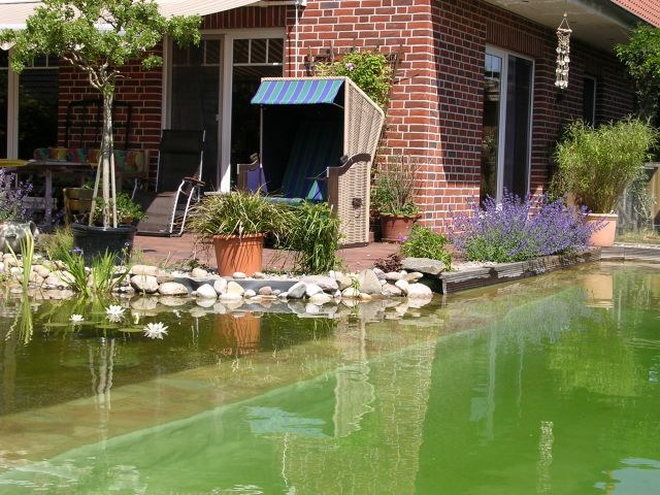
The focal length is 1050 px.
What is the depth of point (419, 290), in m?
8.852
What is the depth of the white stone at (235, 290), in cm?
835.9
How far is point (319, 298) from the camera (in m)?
8.359
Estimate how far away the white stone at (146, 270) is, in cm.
857.0
